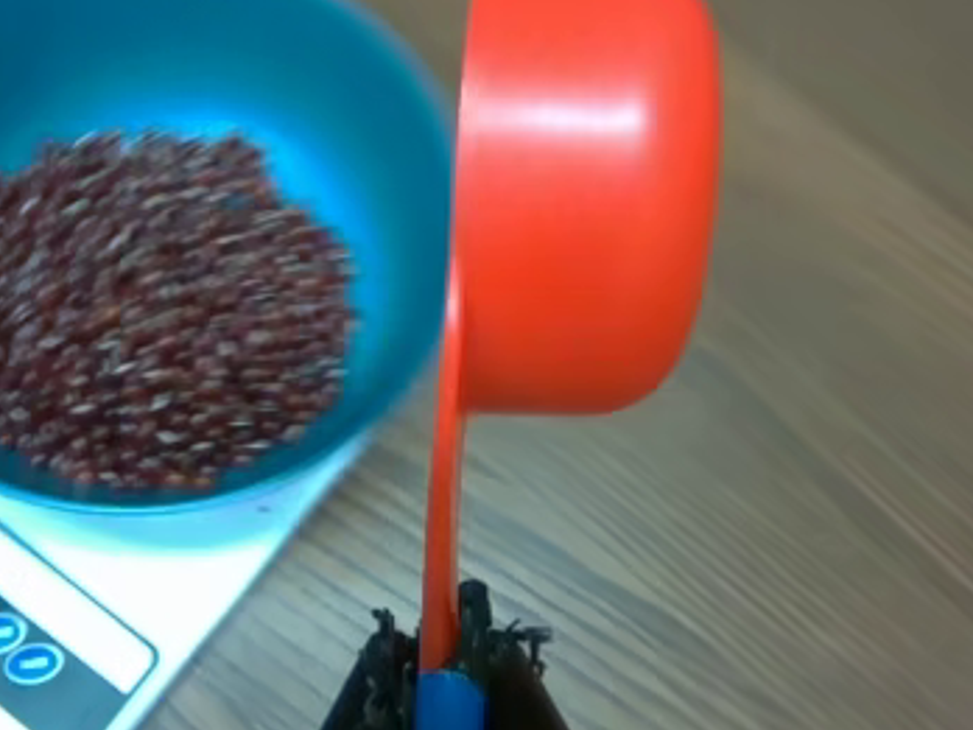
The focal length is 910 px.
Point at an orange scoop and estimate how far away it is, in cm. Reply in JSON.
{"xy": [585, 155], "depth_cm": 9.1}
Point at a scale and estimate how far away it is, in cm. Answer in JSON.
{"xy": [4, 622], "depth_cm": 26.9}
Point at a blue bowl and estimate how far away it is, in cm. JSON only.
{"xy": [121, 32], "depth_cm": 28.2}
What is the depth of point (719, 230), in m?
0.401
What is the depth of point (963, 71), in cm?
47.1
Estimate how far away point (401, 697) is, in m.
0.076
